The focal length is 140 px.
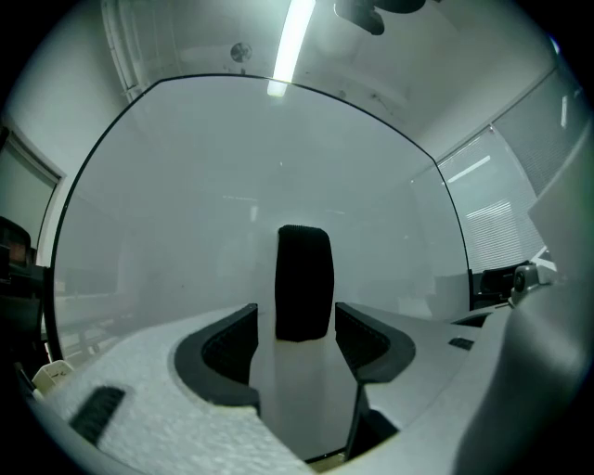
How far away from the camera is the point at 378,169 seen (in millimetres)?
249

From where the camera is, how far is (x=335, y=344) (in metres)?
0.14

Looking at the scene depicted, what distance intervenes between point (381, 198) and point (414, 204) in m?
0.12

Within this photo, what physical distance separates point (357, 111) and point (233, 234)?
490mm

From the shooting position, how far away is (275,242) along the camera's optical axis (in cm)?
14.8

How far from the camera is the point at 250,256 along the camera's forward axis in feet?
0.45

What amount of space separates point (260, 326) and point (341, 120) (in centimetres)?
41.7

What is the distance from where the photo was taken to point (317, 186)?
7.32 inches

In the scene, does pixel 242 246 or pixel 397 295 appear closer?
pixel 242 246

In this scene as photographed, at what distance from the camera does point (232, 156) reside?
0.523 ft

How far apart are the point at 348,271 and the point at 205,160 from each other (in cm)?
22.9

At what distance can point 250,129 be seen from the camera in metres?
0.18

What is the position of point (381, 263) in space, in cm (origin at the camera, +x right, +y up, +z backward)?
(12.4, -3.9, -18.7)

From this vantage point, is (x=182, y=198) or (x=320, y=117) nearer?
(x=182, y=198)

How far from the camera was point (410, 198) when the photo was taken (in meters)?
0.27

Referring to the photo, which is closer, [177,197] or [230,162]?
[177,197]

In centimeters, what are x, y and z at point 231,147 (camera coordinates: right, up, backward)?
(-9.1, 12.4, -16.3)
